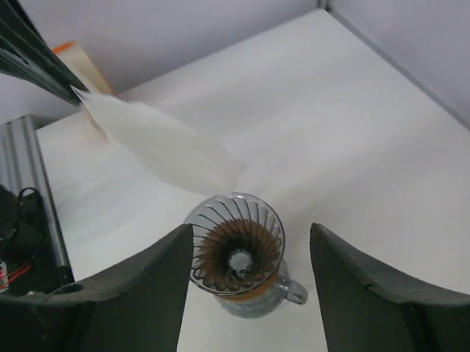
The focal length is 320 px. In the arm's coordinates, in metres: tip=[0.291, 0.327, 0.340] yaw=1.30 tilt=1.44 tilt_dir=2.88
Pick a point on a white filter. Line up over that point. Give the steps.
White filter: at (187, 160)
Where the gripper would land: (269, 331)
Gap right in the picture ≈ -0.043 m
Gap up in the picture ≈ 0.067 m
Picture right, in the arm's axes = (cos(yaw), sin(yaw)) = (cos(1.30), sin(1.30)) = (0.267, 0.964)
Picture up, in the arm's axes = (-sin(yaw), cos(yaw)) = (-0.964, 0.267)
Move = gap right * picture right + gap up * picture up = -0.043 * (0.267, 0.964) + 0.067 * (-0.964, 0.267) = (-0.076, -0.024) m
Target = tip + move = (0.291, 0.327) + (-0.076, -0.024) = (0.215, 0.303) m
Distance to move = sqrt((-0.076)^2 + (-0.024)^2) = 0.080 m
Lined up before the move (within 0.02 m)? 0.080 >= 0.02, so no
